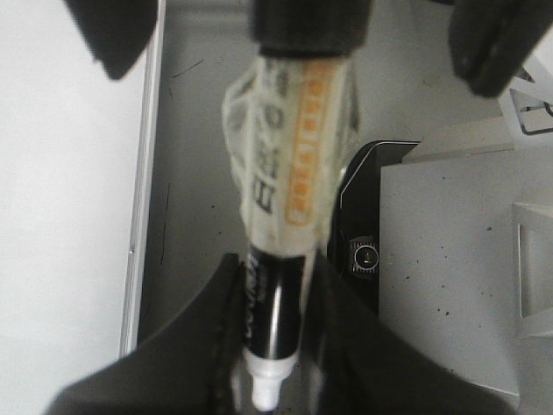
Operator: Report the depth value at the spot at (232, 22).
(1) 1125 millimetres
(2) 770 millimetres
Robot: (1) 1125 millimetres
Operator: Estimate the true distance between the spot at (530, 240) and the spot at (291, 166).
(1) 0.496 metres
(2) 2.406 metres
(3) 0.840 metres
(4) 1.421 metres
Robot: (1) 0.496 metres
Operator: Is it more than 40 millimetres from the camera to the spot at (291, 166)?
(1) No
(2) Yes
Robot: (2) Yes
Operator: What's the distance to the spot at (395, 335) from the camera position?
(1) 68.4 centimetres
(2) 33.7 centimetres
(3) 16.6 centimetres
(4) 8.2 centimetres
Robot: (4) 8.2 centimetres
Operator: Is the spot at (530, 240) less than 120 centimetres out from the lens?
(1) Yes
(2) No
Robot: (1) Yes
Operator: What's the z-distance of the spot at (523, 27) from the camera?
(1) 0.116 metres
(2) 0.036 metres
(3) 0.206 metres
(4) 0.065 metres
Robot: (4) 0.065 metres
